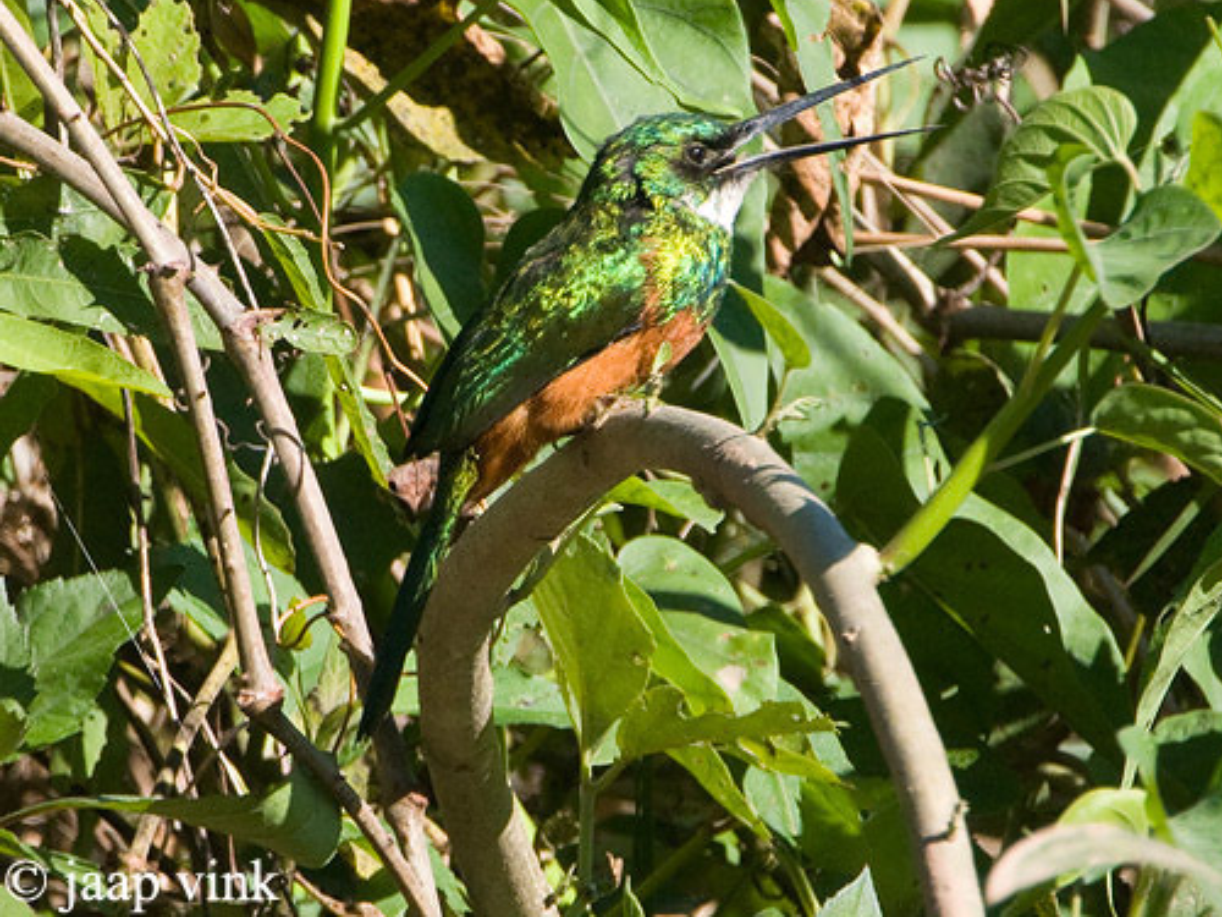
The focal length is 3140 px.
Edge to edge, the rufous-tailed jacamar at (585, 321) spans 5 cm.
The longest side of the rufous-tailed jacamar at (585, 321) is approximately 24 cm.
